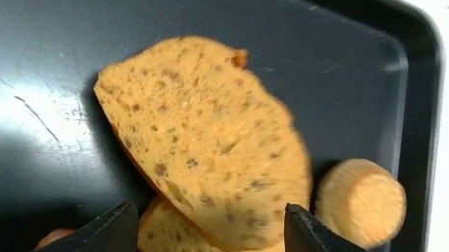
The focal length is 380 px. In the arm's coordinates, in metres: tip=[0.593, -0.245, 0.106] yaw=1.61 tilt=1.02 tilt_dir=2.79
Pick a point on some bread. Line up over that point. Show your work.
Bread: pixel (212, 141)
Going straight down, the gripper lands at: (183, 208)
Offset right in the picture ≈ 0.015 m
Offset up in the picture ≈ 0.030 m
Picture right, in the arm's axes = (cos(yaw), sin(yaw)) = (cos(1.61), sin(1.61)) = (-0.039, 0.999)
Picture up, in the arm's axes = (-sin(yaw), cos(yaw)) = (-0.999, -0.039)
Move = offset right · picture right + offset up · picture up = 0.015 · (-0.039, 0.999) + 0.030 · (-0.999, -0.039) = (-0.031, 0.014) m
Target = tip + move = (0.593, -0.245) + (-0.031, 0.014) = (0.562, -0.231) m
Length of the move = √((-0.031)² + 0.014²) = 0.034 m
Lined up before the move (within 0.02 m)? 0.034 ≥ 0.02, so no
